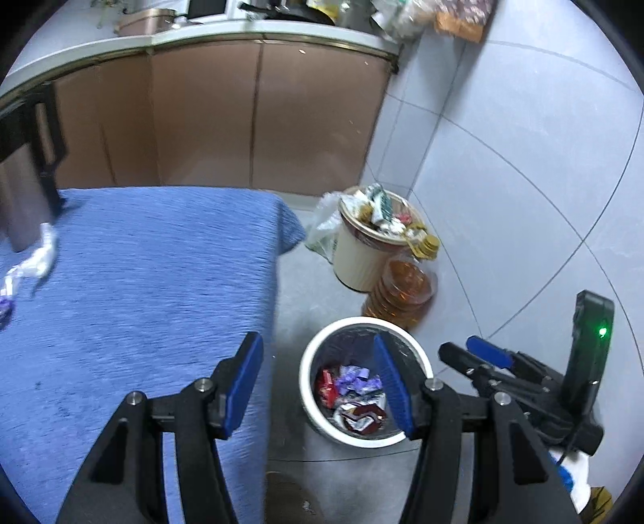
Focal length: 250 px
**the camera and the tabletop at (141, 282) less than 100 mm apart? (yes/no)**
No.

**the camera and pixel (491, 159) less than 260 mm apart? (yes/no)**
No.

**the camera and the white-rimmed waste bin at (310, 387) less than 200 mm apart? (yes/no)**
No.

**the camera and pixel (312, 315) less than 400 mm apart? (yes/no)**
No.

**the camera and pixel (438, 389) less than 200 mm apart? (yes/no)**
Yes.

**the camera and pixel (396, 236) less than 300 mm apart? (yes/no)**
No.

